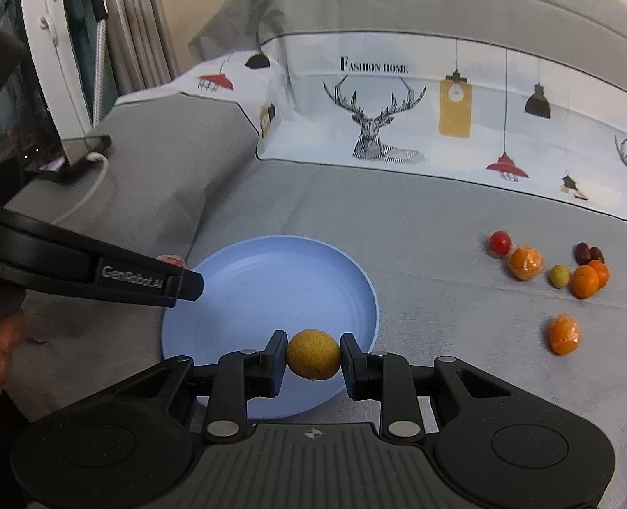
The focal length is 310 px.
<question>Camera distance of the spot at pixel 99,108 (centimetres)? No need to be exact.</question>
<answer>Roughly 54 cm.</answer>
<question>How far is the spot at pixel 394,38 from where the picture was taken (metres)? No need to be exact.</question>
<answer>Roughly 0.45 m.</answer>
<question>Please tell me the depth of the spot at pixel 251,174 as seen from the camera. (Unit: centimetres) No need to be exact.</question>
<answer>Roughly 49 cm.</answer>
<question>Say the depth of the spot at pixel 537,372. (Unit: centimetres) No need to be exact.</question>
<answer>Roughly 21 cm.</answer>
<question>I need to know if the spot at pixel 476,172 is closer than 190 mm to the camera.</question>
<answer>No.</answer>
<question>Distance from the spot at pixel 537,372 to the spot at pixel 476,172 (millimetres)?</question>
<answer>Roughly 348 mm.</answer>
